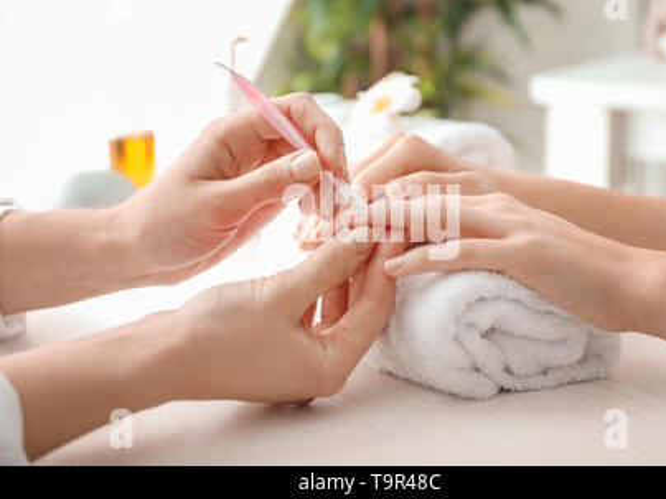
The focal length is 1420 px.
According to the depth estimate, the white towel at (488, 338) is 0.864 m from the camera.
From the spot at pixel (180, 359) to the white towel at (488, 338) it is 0.193 m.
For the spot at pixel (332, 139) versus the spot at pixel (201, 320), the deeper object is the spot at pixel (332, 139).
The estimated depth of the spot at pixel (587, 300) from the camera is 0.855 m.
